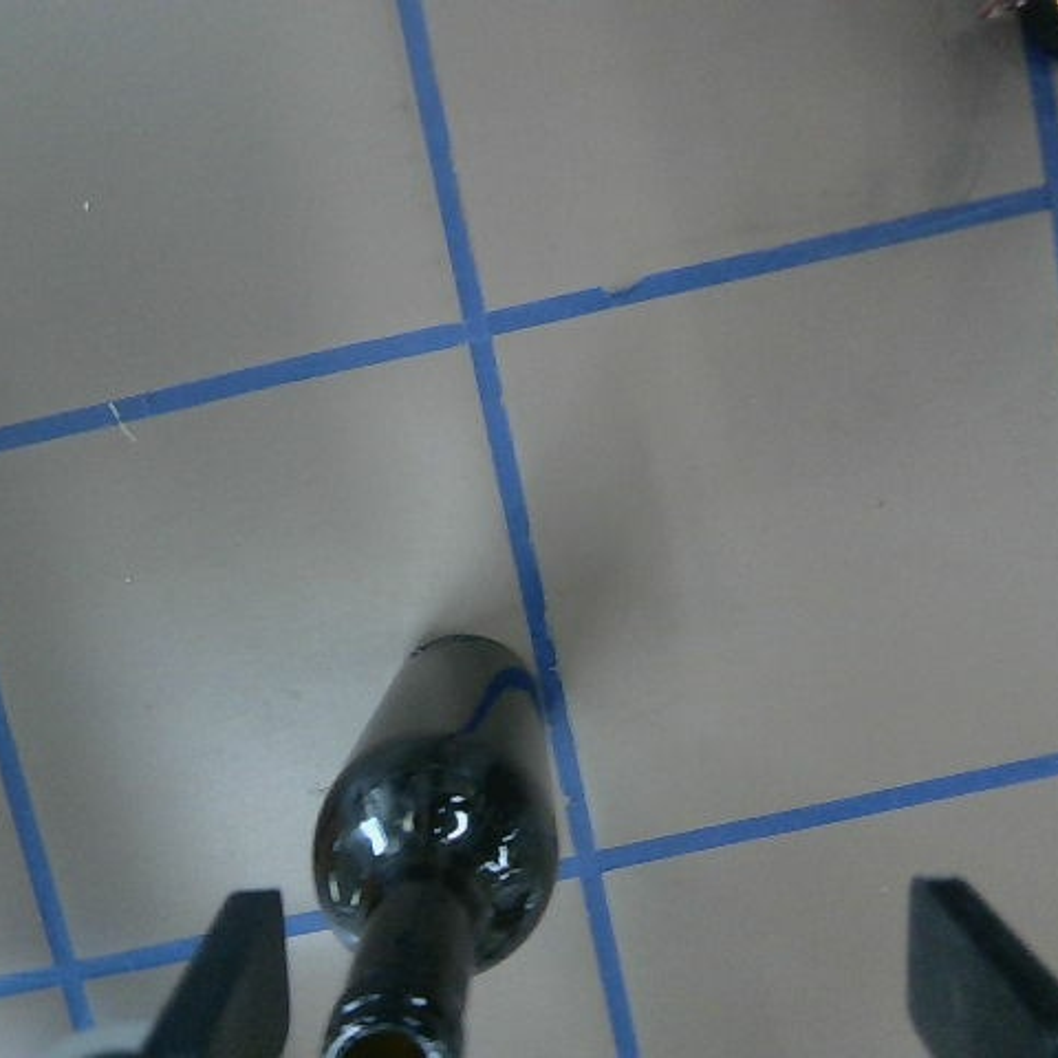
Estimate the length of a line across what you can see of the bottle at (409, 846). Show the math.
Physical size ~ 6.9 cm
Endpoints: (314, 846), (556, 846)
Size in the image = 556 - 314 = 242 px
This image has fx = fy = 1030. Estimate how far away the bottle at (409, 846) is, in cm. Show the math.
Depth = focal length * physical size / size in the image = 1030 * 6.9 / 242 = 29.4 cm
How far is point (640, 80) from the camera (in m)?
0.413
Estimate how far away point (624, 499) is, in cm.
43.4
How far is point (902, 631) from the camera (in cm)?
44.1
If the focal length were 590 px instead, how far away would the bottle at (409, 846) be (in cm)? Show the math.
Depth = focal length * physical size / size in the image = 590 * 6.9 / 242 = 16.8 cm
